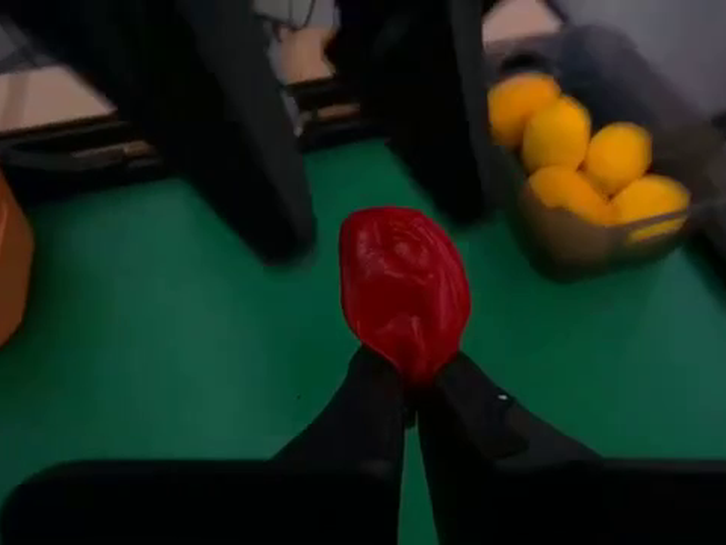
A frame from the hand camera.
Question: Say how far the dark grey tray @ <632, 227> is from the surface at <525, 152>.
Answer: 0.105 m

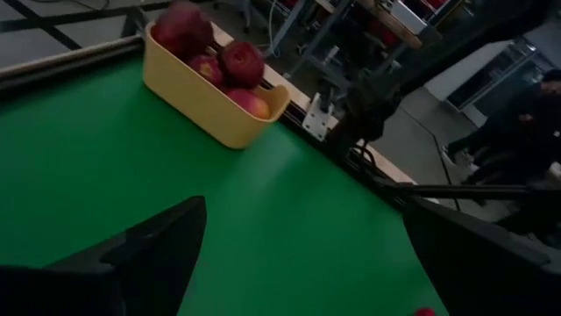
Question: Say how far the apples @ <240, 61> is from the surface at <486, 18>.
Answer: 0.382 m

